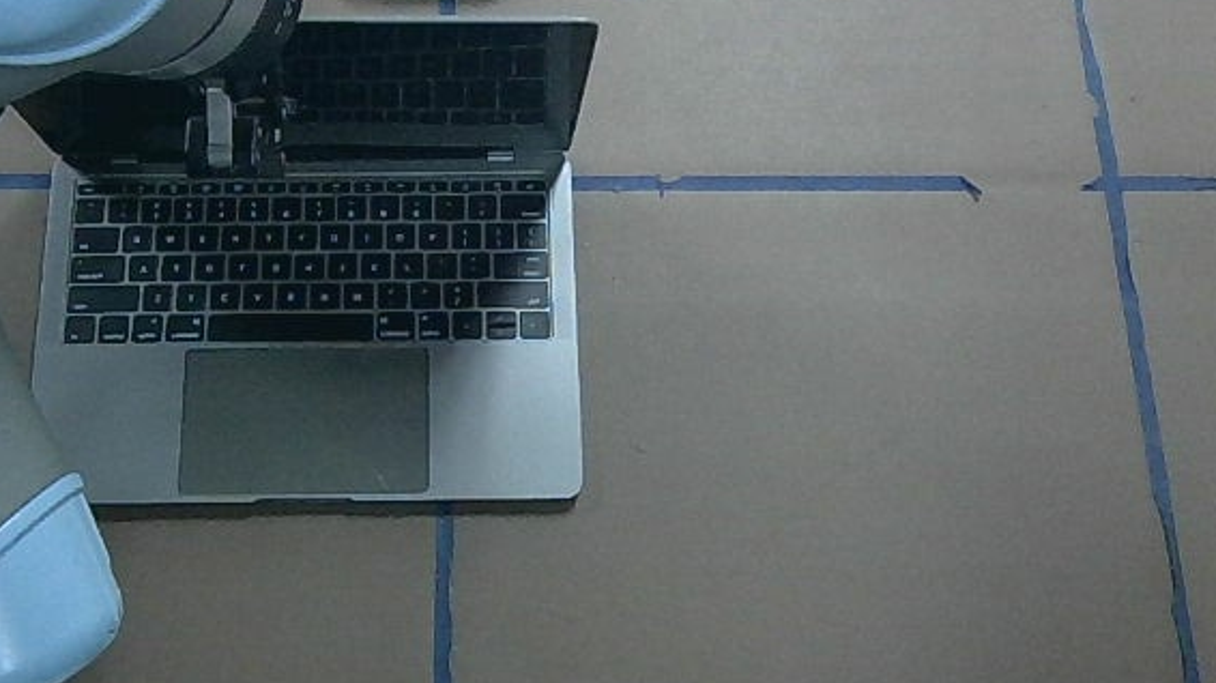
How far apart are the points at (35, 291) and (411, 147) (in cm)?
23.4
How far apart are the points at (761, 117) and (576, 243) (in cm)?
14.4
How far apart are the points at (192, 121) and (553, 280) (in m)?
0.339
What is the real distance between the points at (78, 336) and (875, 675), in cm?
47.7
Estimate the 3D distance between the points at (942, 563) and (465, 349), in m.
0.288
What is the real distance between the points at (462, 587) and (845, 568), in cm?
20.9
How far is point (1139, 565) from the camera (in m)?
0.819
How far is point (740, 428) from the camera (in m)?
0.843
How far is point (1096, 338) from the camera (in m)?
0.863
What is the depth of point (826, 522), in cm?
82.4
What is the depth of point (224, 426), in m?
0.829
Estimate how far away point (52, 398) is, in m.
0.834
